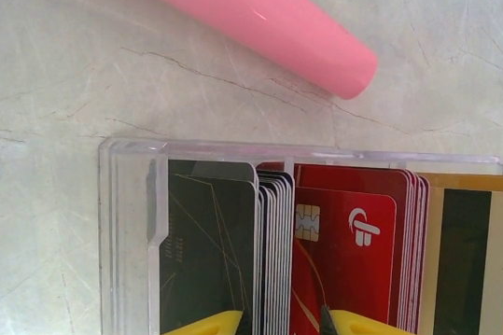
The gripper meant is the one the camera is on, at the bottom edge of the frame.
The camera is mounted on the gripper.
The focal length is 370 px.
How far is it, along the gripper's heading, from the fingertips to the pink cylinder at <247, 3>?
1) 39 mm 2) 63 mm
2) 63 mm
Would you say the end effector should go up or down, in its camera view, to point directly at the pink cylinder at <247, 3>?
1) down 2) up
2) up
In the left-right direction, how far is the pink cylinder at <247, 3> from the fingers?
left 12 mm
